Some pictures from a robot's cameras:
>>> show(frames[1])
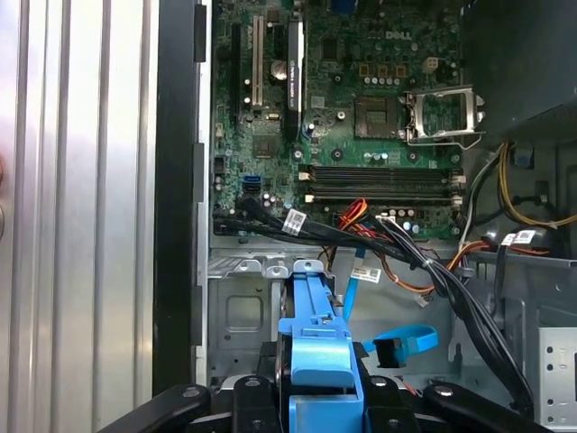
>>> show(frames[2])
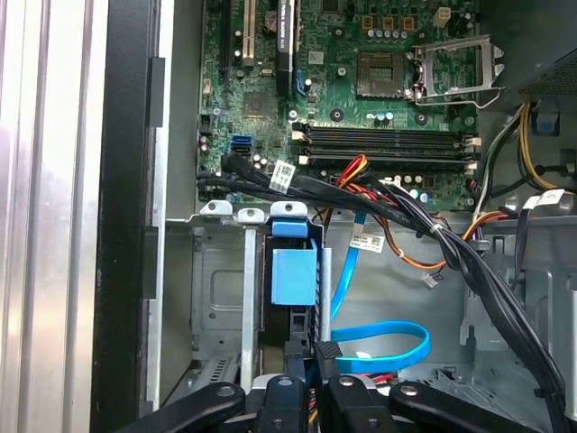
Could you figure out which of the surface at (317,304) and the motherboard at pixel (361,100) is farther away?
motherboard at pixel (361,100)
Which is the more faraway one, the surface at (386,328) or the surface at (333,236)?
surface at (333,236)
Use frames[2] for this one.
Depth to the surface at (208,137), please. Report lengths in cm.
31.1
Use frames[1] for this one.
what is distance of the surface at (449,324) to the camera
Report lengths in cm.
36.9
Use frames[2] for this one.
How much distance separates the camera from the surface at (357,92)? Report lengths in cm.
31.6
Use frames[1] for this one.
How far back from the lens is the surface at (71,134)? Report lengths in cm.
35.6
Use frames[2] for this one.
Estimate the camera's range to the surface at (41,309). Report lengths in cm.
32.4
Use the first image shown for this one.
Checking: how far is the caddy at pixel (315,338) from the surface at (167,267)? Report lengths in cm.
9.9
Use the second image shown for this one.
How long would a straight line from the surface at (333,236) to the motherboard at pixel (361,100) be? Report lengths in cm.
12.4
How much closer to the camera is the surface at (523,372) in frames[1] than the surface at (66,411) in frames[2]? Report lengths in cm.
6.1
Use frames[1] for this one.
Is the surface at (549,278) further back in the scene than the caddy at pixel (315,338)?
yes
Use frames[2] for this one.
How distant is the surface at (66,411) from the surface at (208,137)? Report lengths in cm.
28.0
